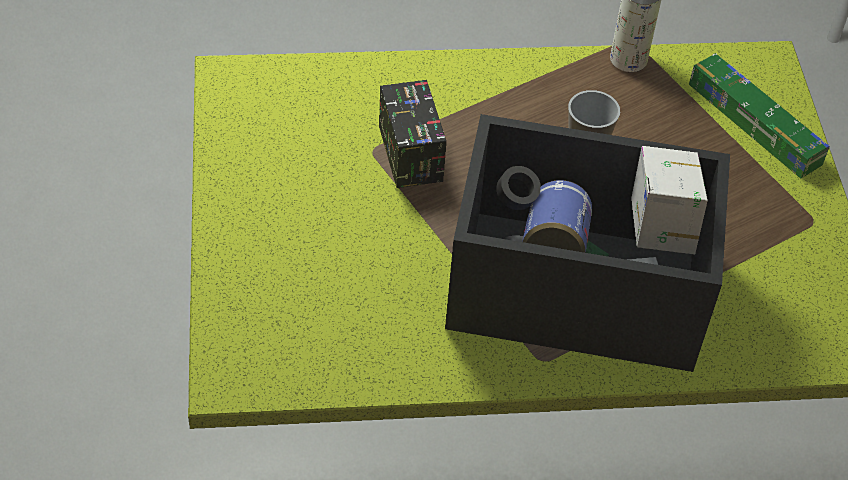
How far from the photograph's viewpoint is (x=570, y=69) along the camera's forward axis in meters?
2.069

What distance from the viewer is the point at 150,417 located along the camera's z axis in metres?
2.613

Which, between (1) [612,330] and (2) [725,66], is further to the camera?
(2) [725,66]

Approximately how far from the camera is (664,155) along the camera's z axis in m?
1.727

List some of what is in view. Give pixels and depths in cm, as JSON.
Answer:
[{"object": "box", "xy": [759, 115], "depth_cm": 197.4}]

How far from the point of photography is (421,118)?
1886 millimetres

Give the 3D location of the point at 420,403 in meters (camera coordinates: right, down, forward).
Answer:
(-0.004, 0.189, 1.705)

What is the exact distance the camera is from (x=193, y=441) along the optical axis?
101.80 inches

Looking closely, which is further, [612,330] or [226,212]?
[226,212]

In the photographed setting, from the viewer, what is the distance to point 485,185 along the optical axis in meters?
1.844

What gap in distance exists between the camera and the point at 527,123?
176.2cm

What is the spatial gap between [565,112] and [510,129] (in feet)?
0.896

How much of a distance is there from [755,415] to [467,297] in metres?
1.132

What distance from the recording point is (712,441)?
2.635 metres

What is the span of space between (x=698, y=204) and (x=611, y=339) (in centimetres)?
19.8

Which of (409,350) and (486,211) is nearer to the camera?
(409,350)

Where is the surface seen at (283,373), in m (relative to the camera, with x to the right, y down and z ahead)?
(-0.164, 0.156, 1.723)

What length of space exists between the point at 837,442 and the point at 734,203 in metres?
0.897
